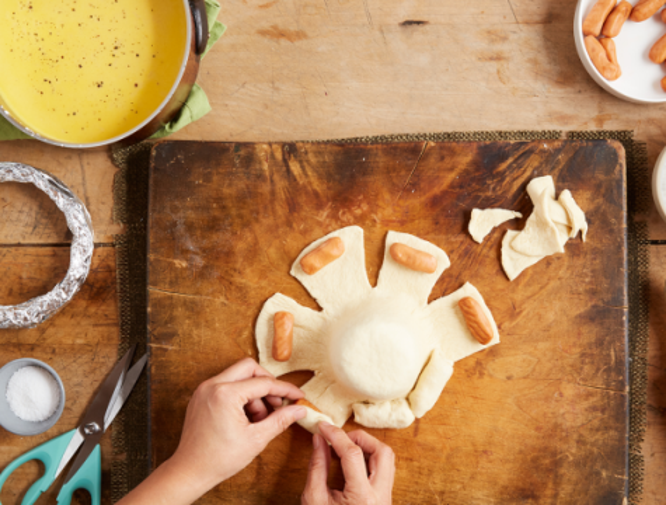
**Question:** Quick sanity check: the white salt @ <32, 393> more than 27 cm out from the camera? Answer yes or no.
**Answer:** Yes.

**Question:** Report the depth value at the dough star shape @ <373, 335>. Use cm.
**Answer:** Approx. 57.4 cm.

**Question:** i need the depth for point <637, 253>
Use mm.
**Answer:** Approx. 636 mm.

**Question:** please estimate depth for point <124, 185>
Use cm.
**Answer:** Approx. 64.8 cm.

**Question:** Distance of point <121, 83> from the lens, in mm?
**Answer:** Approx. 585 mm.

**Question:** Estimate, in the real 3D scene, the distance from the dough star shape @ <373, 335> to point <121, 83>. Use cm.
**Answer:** Approx. 34.7 cm.

